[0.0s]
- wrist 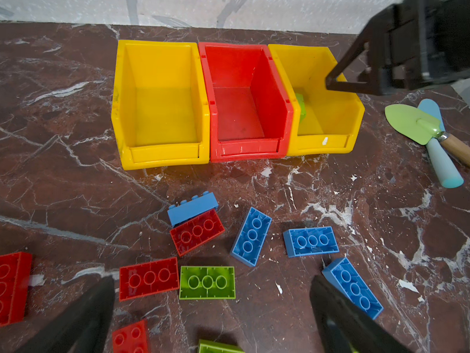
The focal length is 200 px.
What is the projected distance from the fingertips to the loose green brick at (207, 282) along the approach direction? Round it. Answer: Still 9 centimeters.
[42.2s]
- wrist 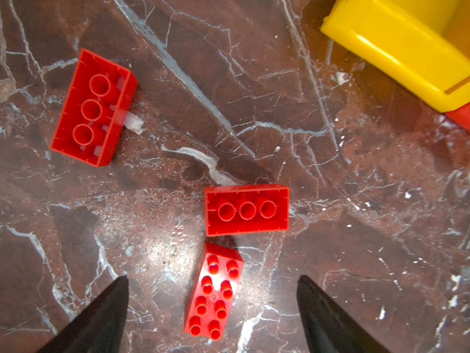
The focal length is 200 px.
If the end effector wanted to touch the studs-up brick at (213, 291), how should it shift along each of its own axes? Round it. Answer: 0 centimeters to the right, 6 centimeters down and 4 centimeters forward in the hand's frame.
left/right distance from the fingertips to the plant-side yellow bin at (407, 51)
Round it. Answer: For the plant-side yellow bin at (407, 51): 14 centimeters to the right.
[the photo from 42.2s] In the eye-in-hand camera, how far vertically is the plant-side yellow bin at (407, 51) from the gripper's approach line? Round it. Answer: About 10 centimeters up.
